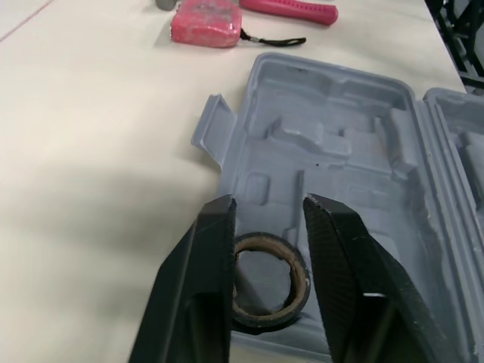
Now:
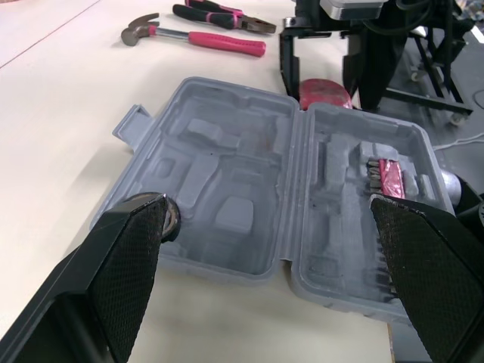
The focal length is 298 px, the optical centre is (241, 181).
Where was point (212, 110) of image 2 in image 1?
[296, 99]
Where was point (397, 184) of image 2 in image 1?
out of view
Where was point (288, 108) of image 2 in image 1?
[397, 96]
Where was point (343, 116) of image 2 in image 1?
[472, 106]
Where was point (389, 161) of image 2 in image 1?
out of view
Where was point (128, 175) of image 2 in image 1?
hidden
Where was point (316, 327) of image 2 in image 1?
out of view
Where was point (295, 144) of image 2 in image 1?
[431, 150]
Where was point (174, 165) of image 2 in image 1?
[270, 184]
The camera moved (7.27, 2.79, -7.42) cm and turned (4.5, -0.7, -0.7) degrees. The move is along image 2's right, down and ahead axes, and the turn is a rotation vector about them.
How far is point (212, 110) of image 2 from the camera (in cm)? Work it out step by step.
In image 1: (296, 99)
Lens distortion: small
Without the rotation = (296, 99) rotated by (-4.5, 0.7, 0.7) degrees = (300, 124)
Shift in x = 300 - 212 = 88 px
Pixels from centre = 300 - 241 = 59 px
Depth = (focal length * move right - pixels from centre * move ahead) / shift = (298 * 7.27 - 59 * (-7.42)) / 88 = (2166.46 - (-437.78)) / 88 = 2604.24 / 88 = 29.6 cm
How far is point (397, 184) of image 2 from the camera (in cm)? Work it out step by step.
In image 1: out of view, so can't triangulate
Depth by eye: about 23.7 cm
